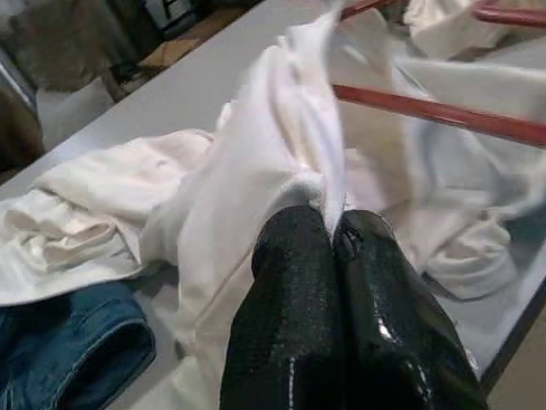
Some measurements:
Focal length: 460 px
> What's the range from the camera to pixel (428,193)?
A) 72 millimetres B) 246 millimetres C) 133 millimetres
B
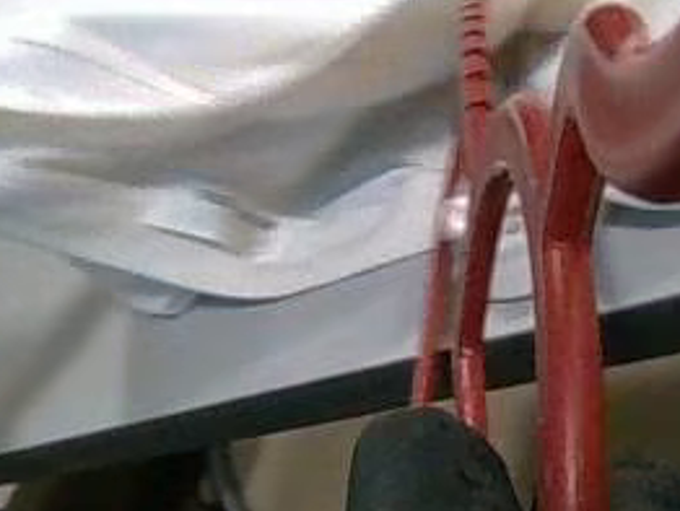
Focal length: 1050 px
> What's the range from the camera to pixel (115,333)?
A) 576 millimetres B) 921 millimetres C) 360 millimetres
C
